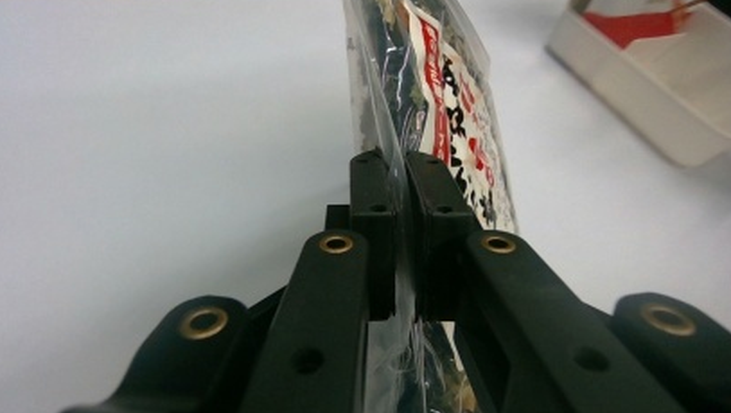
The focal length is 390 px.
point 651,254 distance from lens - 0.31 metres
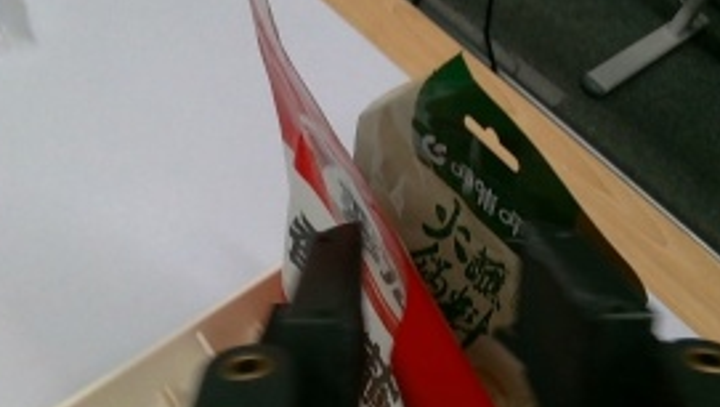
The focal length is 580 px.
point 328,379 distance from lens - 0.07 metres
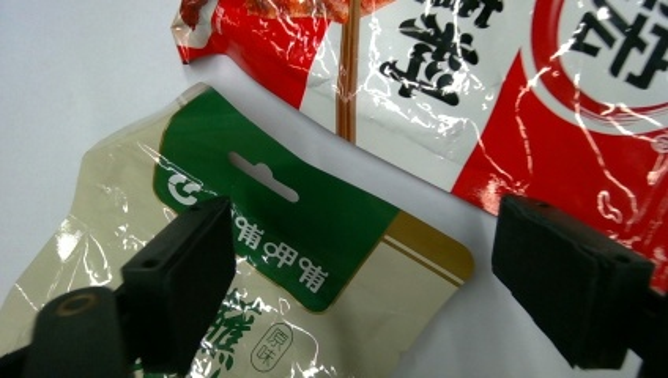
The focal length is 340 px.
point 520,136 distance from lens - 0.11 metres
